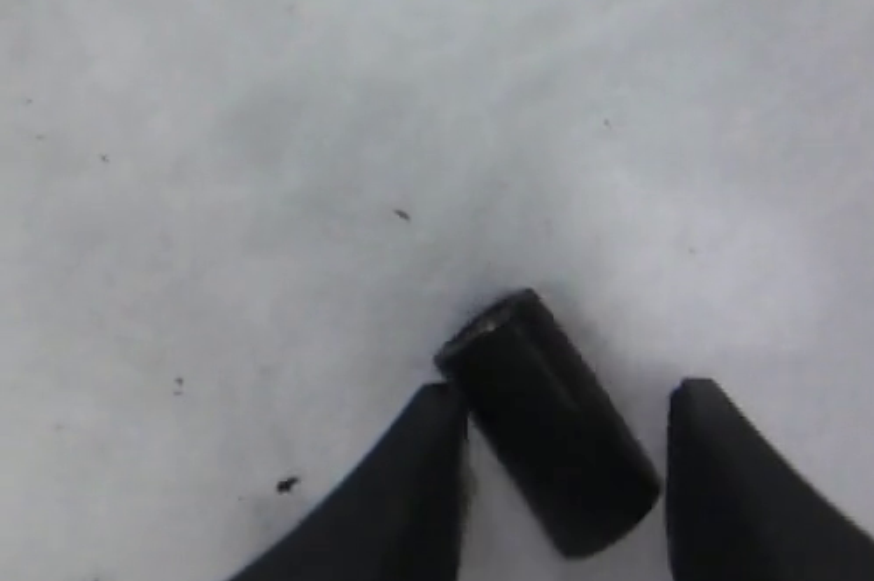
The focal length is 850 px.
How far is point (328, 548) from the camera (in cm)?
6.5
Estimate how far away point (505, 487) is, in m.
0.133
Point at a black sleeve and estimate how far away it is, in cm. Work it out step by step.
Position in the image: (545, 420)
Edge pixels: (498, 459), (604, 390)
Size in the image = sqrt((604 - 498)**2 + (459 - 390)**2) = 126 px
Actual size ~ 1.6 cm
Distance from the camera = focal length * actual size / size in the image = 850 * 1.6 / 126 = 10.8 cm
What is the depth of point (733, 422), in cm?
8.8
